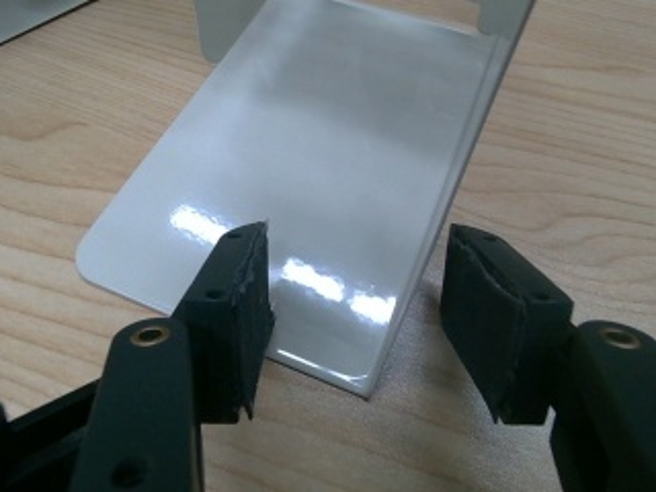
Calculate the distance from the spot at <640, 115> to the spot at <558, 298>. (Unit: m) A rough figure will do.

It comes to 0.11 m.

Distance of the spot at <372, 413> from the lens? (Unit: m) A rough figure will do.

Roughly 0.10 m from the viewpoint.

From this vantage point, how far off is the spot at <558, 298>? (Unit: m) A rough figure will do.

The camera is 0.07 m from the spot at <558, 298>.

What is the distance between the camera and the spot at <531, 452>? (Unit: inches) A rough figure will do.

The camera is 4 in from the spot at <531, 452>.

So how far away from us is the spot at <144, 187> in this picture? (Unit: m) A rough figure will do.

That's 0.13 m.

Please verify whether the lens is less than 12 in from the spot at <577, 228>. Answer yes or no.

Yes

